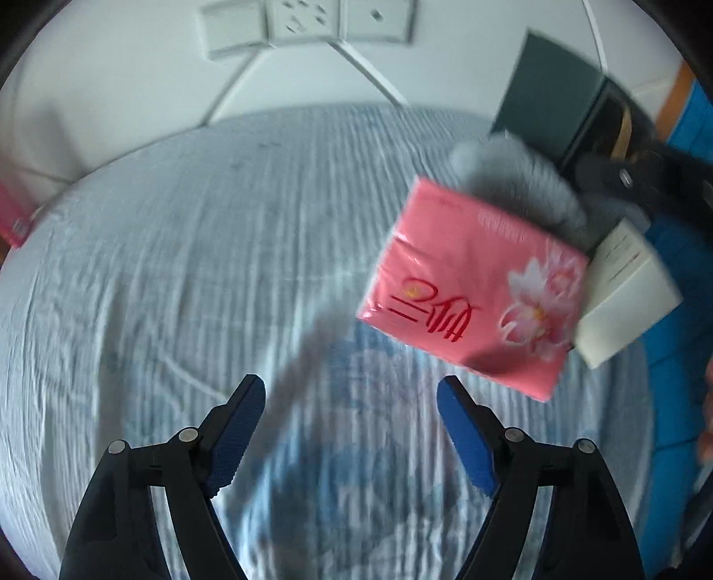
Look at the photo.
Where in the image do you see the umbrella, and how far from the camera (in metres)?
Can't see any umbrella.

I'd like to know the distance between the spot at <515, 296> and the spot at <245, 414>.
0.123 m.

